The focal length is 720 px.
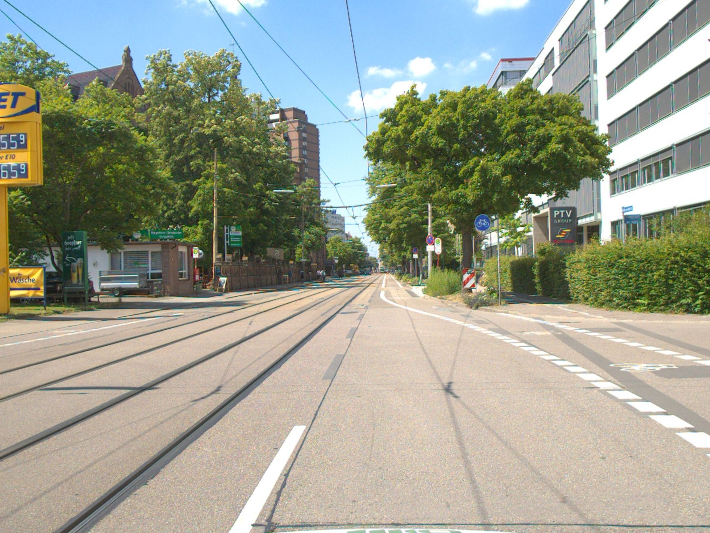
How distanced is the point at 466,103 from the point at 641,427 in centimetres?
2282

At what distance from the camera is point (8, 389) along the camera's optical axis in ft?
33.5

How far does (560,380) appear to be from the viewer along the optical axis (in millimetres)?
9434

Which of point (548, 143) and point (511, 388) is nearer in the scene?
point (511, 388)

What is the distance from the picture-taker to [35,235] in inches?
1261

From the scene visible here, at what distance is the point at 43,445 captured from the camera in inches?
263

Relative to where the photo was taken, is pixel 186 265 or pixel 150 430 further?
pixel 186 265

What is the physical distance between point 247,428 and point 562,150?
2240 cm

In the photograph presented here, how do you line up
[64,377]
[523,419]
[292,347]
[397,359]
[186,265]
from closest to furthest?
[523,419] → [64,377] → [397,359] → [292,347] → [186,265]

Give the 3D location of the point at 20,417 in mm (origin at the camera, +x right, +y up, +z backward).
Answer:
(-3704, -1594, -8041)

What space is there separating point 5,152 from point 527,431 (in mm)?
23898

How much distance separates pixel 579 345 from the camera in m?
13.3

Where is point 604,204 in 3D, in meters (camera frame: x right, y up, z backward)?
(17.14, 4.07, -49.23)

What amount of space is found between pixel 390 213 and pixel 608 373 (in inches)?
2268

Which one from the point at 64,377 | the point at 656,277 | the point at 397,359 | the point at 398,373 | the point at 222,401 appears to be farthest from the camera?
the point at 656,277

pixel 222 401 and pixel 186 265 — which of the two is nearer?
pixel 222 401

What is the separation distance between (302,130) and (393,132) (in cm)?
1232

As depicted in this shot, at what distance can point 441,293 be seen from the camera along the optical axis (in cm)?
3745

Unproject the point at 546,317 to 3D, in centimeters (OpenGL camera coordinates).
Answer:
(555, -140, -2081)

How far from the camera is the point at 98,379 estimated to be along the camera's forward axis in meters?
11.0

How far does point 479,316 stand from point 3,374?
14.0 meters

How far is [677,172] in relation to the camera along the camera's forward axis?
36.8 meters

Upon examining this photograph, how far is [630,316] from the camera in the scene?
19.4 metres
